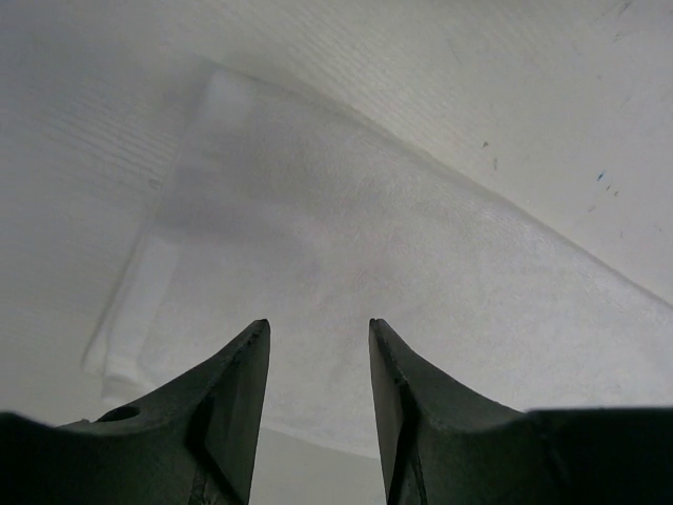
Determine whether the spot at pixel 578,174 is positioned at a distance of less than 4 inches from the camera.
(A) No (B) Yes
A
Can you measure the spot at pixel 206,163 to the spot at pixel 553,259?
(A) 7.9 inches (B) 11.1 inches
A
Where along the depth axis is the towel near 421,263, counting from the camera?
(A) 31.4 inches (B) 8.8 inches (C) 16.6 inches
B
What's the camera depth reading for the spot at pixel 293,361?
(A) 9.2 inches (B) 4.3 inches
A
